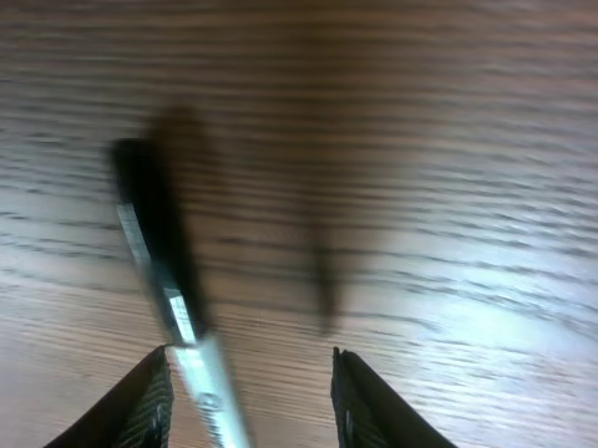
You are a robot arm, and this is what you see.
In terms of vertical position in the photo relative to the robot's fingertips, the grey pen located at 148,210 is further up.
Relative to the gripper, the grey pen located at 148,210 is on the left.
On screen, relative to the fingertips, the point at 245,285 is higher.
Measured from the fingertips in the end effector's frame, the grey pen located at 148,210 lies 2.4 cm to the left, 3.5 cm up and 1.4 cm forward.
